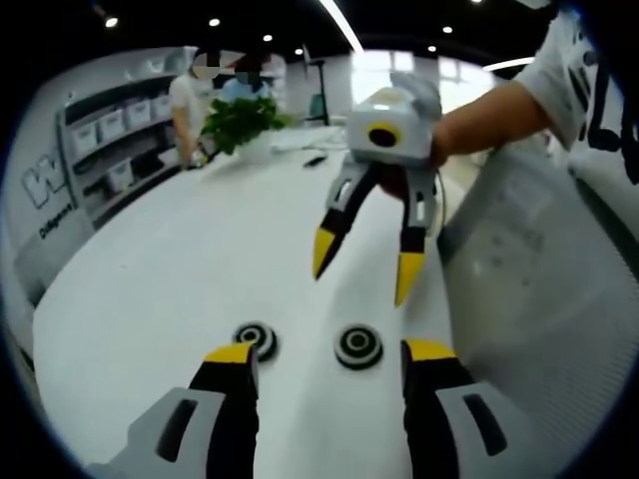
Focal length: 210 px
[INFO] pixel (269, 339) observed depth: 17.9 cm
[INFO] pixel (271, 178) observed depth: 59.9 cm
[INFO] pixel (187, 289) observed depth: 25.5 cm
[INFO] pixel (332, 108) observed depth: 437.6 cm
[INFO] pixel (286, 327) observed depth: 20.8 cm
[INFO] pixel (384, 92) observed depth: 13.5 cm
